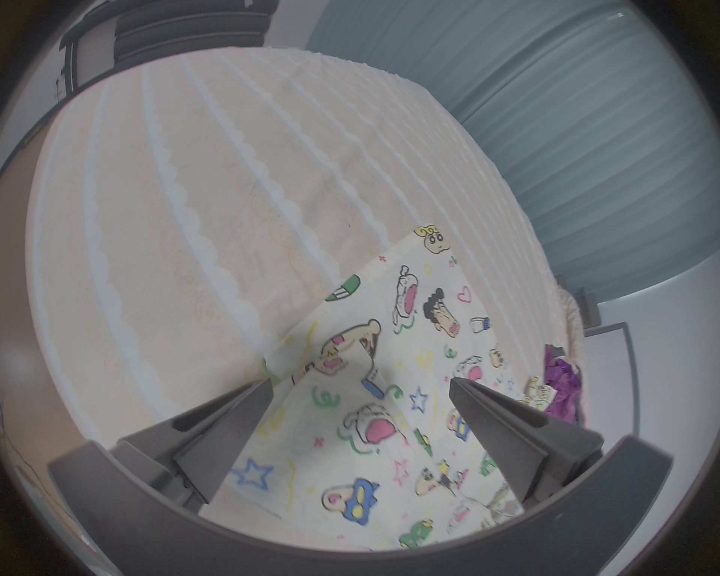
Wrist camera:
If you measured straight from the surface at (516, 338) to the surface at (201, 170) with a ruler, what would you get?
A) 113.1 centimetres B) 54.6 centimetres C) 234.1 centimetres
B
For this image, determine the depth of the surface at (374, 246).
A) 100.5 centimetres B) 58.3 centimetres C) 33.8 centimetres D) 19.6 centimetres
D
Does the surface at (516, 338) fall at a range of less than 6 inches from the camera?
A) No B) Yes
A
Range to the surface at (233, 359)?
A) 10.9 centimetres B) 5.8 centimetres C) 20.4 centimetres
A
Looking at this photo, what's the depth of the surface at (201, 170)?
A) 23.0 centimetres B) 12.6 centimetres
B
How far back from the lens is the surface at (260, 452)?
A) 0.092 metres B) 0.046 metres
A
